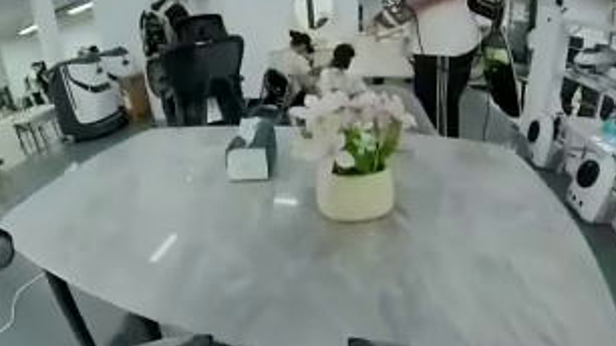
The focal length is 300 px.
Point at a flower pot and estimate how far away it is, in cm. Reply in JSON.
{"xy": [357, 192], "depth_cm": 43.7}
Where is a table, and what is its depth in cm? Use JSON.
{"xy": [309, 264], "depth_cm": 39.6}
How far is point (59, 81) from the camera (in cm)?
311.9
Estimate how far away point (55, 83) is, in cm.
313.6
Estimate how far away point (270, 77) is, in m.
2.848
